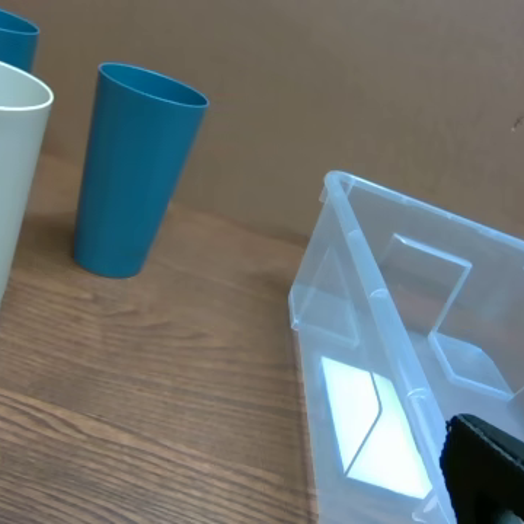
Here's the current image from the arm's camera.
The blue cup located at (147, 115) is how far from the camera? Tell me briefly.
13.4 inches or so.
From the camera, how far is the container located at (454, 322)? Tell me briefly.
Maybe 20.3 inches.
teleop here, will the blue cup located at (147, 115) fit between the pads at 5.7 inches open?
Yes
How long do you think the blue cup located at (147, 115) is? Tell me briefly.
Probably 7.1 inches.
How far is the blue cup located at (147, 115) located from the container located at (454, 322)? Tell me briefly.
15.5 inches
